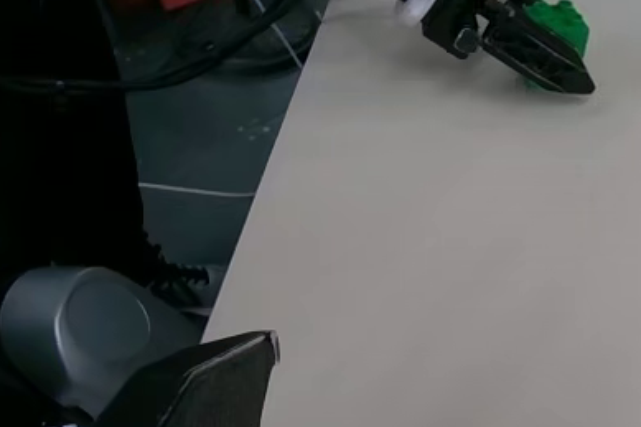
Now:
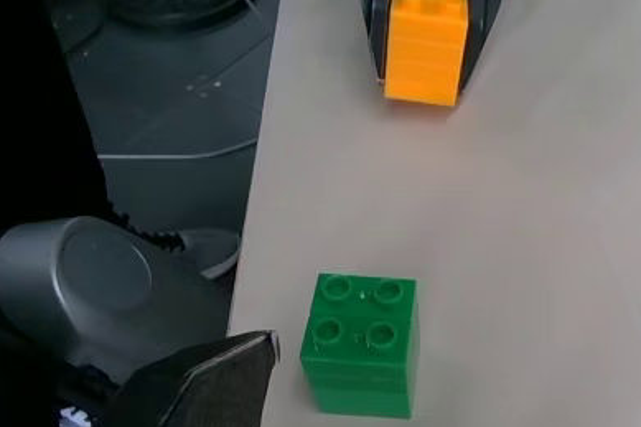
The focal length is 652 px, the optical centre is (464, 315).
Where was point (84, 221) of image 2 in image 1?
[97, 272]
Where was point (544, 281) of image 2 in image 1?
[485, 403]
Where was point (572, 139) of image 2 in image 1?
[542, 263]
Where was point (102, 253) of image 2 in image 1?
[106, 304]
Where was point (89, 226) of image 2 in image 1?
[100, 277]
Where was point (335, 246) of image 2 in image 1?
[298, 344]
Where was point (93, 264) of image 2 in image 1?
[95, 314]
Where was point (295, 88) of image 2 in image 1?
[296, 182]
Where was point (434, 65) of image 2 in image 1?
moved
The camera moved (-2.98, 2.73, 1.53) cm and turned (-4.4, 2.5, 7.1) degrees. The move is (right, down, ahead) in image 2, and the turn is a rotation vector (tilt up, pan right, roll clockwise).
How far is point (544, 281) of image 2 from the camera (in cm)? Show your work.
Same point in image 1: (485, 403)
Lens distortion: small
With the camera's turn undone = (485, 403) rotated by (4.4, -2.5, -7.1) degrees = (464, 351)
Disparity in x = 464 - 544 = -80 px
Pixels from centre = 464 - 464 = 0 px
Depth = (focal length * move right - pixels from centre * move ahead) / disparity = (652 * (-2.98) - 0 * 1.53) / (-80) = (-1942.96 - 0) / (-80) = -1942.96 / (-80) = 24.3 cm
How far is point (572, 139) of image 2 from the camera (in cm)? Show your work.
Same point in image 1: (542, 263)
Lens distortion: small
With the camera's turn undone = (542, 263) rotated by (4.4, -2.5, -7.1) degrees = (504, 205)
Disparity in x = 504 - 572 = -68 px
Pixels from centre = 504 - 464 = 40 px
Depth = (focal length * move right - pixels from centre * move ahead) / disparity = (652 * (-2.98) - 40 * 1.53) / (-68) = (-1942.96 - 61.2) / (-68) = -2004.16 / (-68) = 29.5 cm
